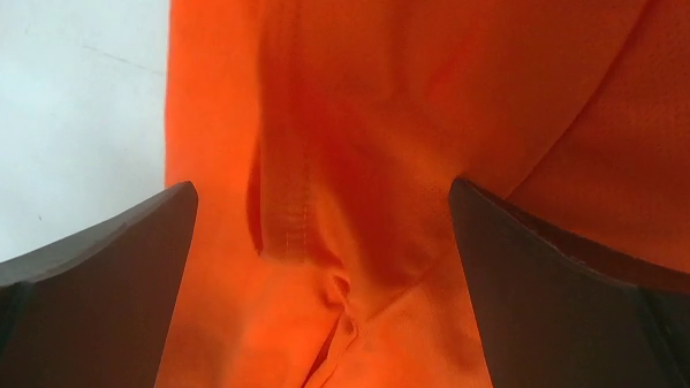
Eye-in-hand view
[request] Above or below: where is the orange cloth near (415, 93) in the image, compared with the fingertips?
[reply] above
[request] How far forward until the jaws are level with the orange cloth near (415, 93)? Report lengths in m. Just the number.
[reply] 0.018
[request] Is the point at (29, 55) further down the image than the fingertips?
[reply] no
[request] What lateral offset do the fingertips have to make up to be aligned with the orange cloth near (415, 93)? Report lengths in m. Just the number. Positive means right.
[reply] 0.029
